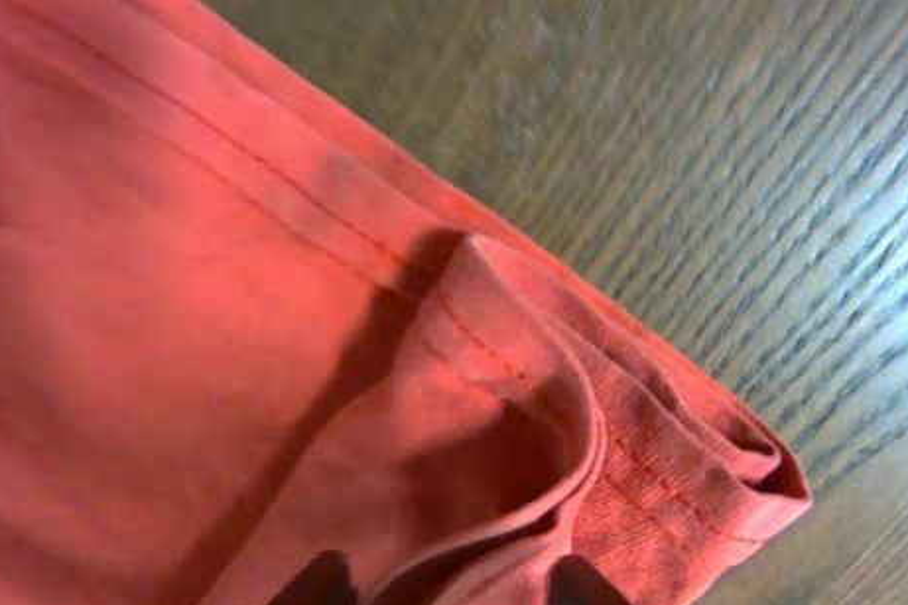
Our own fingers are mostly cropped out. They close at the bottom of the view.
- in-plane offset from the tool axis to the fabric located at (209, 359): 4cm left, then 2cm up
